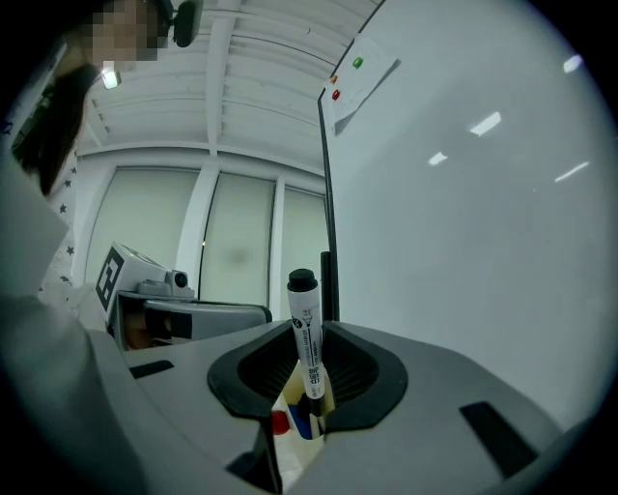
[INFO] the spot at pixel (298, 161) vs the spot at pixel (351, 229) nearer camera: spot at pixel (351, 229)
[INFO] camera-to-black cap seen at (302, 280) distance (m): 0.08
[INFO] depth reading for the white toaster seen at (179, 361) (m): can't see any white toaster
